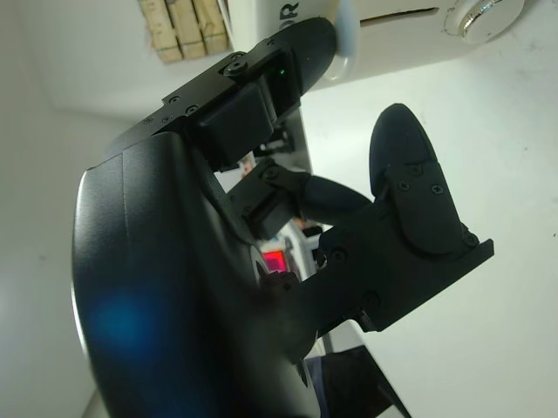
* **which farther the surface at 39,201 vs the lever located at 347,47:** The surface at 39,201.
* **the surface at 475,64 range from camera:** 0.6 feet.
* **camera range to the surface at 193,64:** 10.4 feet.
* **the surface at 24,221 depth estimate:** 7.9 feet.
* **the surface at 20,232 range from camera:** 7.8 feet.
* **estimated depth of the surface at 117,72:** 9.7 feet.
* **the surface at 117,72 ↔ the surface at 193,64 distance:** 2.9 feet.
